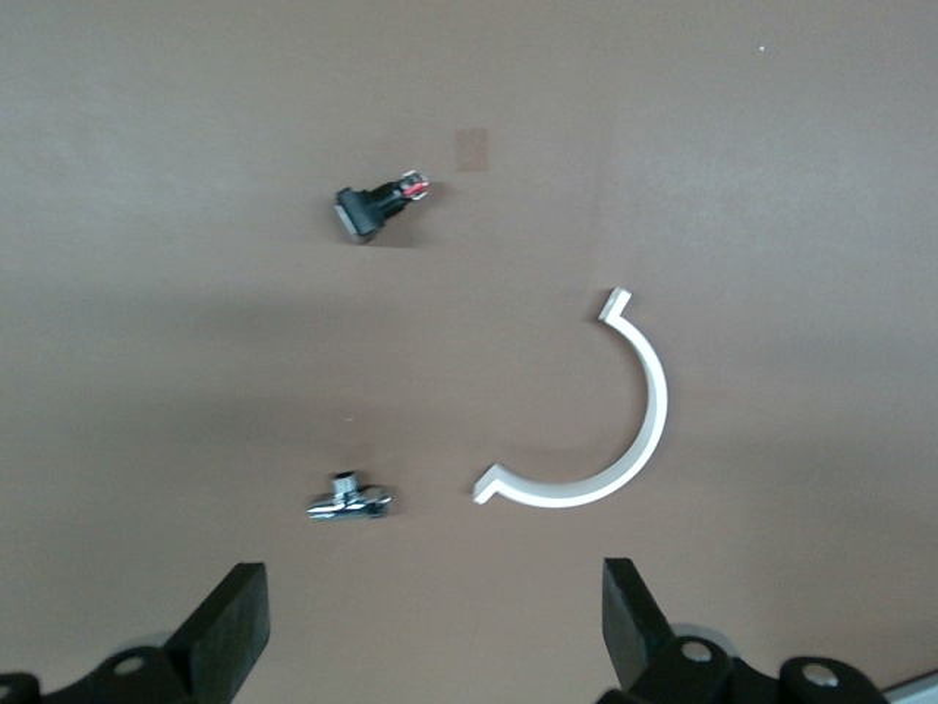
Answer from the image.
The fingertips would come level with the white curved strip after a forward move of 27.2 cm.
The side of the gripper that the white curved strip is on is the right.
